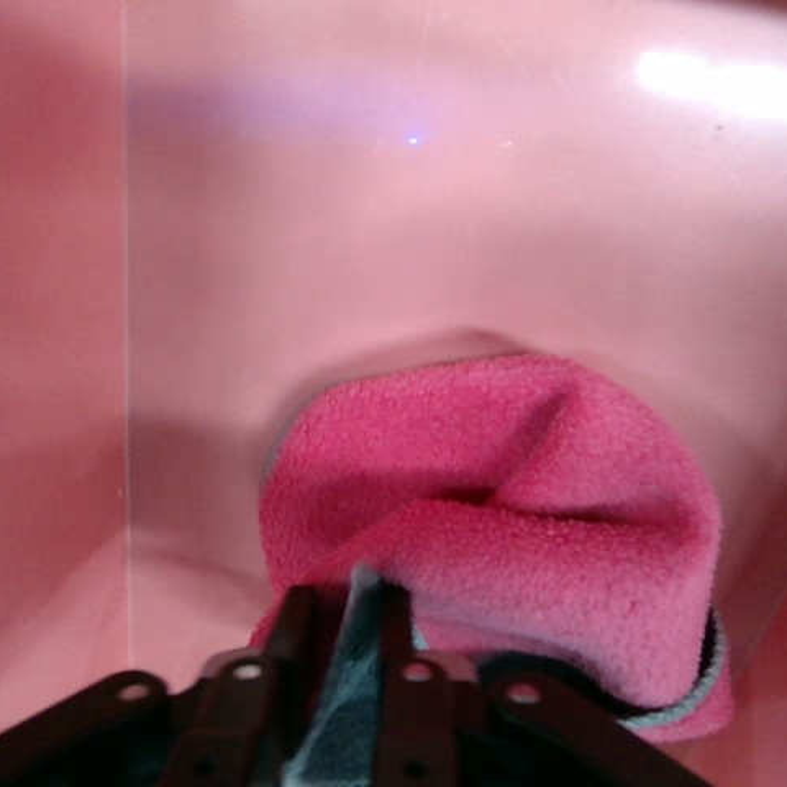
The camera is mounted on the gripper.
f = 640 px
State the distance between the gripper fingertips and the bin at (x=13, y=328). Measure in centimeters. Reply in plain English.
The distance from the fingertips to the bin at (x=13, y=328) is 10.6cm.
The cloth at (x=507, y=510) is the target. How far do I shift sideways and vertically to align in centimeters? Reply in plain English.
To aim the arm at the cloth at (x=507, y=510), jog it 3.9cm to the right and 3.2cm up.
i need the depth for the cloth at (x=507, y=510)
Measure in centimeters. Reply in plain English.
The cloth at (x=507, y=510) is at a depth of 15.8cm.
